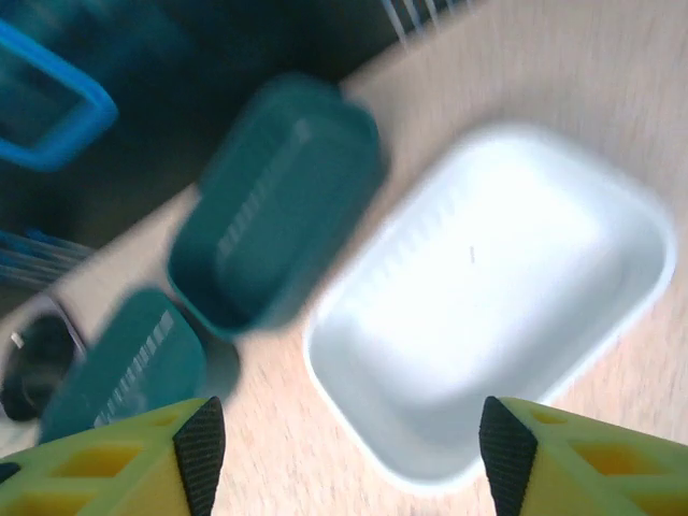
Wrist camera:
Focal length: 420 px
Between point x=291, y=350 and the white tray seen at x=324, y=355, the greater distance from the camera belongs to point x=291, y=350.
Point x=267, y=342 has a depth from the camera of 42.4 cm.
The photo places point x=412, y=29 at a depth of 43.4 cm.
